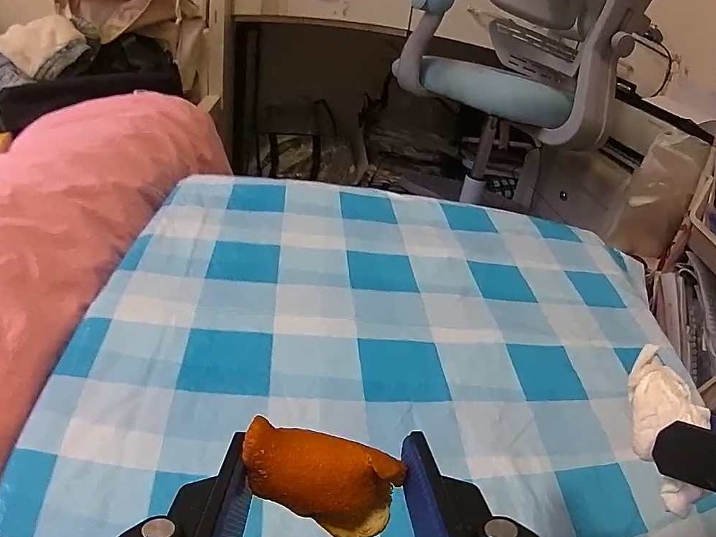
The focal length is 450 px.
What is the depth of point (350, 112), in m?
1.437
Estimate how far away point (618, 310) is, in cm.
36.2
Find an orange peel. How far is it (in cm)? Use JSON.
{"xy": [321, 478], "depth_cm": 10.5}
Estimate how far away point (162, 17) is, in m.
0.669
